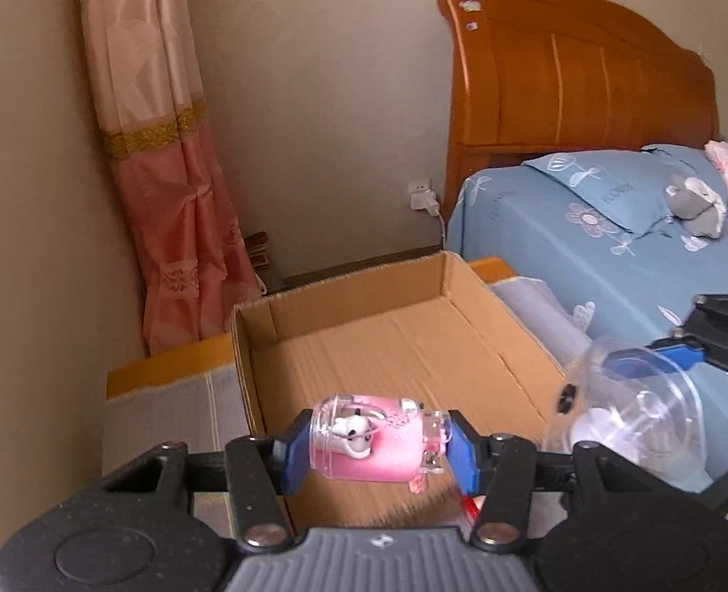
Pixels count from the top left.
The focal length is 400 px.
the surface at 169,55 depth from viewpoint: 551 mm.
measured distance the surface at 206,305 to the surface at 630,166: 1259 mm.
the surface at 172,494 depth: 70 mm.
